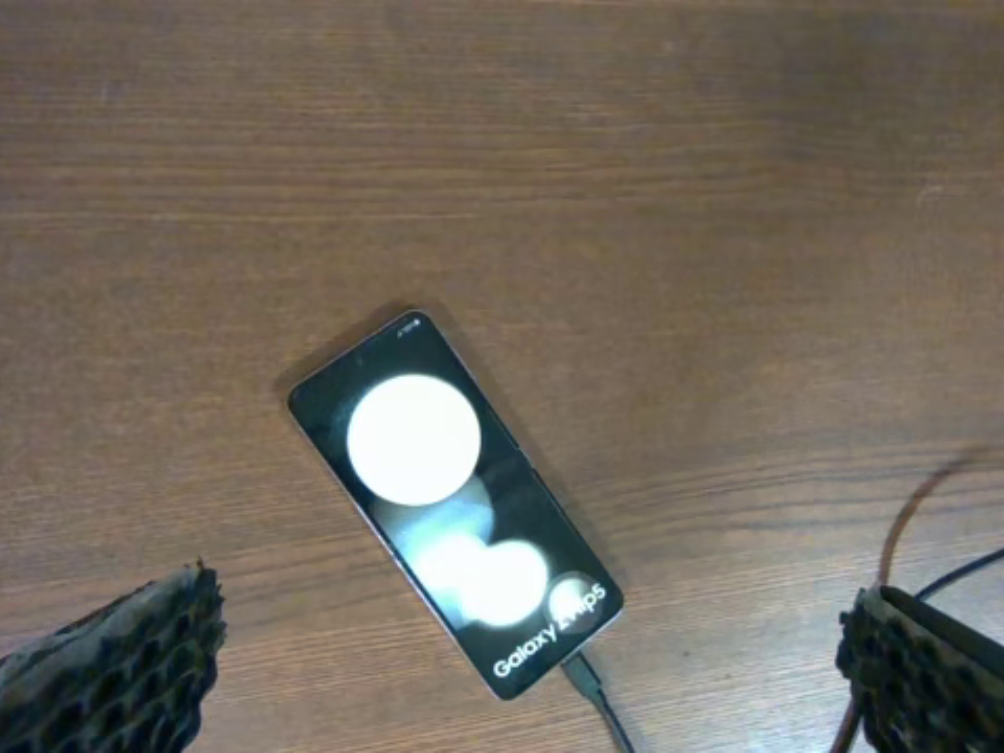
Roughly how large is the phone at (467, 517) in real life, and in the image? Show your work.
Real span ≈ 16.3 cm
Opposite edges: (350, 350), (564, 657)
Span in pixels = sqrt((564 - 350)^2 + (657 - 350)^2) = 374 px
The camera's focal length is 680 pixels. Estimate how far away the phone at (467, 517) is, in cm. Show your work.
Distance from the camera = focal length * real span / span in pixels = 680 * 16.3 / 374 = 29.6 cm
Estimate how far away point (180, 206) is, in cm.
28.7
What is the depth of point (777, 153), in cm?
34.8
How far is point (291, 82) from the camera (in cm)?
30.1
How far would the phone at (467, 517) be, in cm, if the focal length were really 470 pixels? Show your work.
Distance from the camera = focal length * real span / span in pixels = 470 * 16.3 / 374 = 20.5 cm
